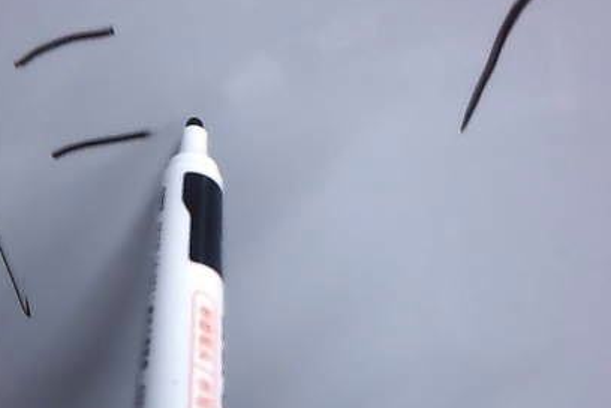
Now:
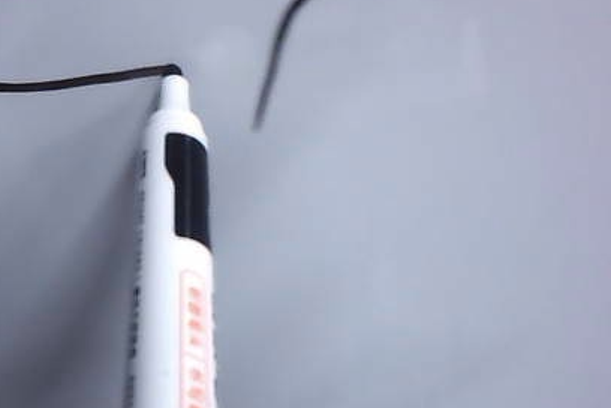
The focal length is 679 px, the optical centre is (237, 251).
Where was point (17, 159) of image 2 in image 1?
hidden
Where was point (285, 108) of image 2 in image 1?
[501, 107]
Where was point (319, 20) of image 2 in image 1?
[556, 13]
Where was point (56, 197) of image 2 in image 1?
[235, 200]
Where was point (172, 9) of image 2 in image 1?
[395, 5]
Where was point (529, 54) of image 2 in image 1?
out of view
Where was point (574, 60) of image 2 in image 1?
out of view
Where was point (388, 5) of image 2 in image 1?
out of view
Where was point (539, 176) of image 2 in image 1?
out of view
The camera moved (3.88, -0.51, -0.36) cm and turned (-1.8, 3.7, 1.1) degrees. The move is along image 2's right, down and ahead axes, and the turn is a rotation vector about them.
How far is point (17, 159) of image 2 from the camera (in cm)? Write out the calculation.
In image 1: hidden, so can't triangulate
Depth by eye ≈ 19.1 cm
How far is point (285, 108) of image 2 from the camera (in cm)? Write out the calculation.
In image 1: (501, 107)
Lens distortion: small
Without the rotation = (501, 107) rotated by (1.8, -3.7, -1.1) degrees = (450, 83)
Parallax in x = 450 - 285 = 165 px
Pixels from centre = 450 - 237 = 213 px
Depth = (focal length × move right - pixels from centre × move ahead) / parallax = (679 × 3.88 - 213 × (-0.36)) / 165 = (2634.52 - (-76.68)) / 165 = 2711.2 / 165 = 16.4 cm
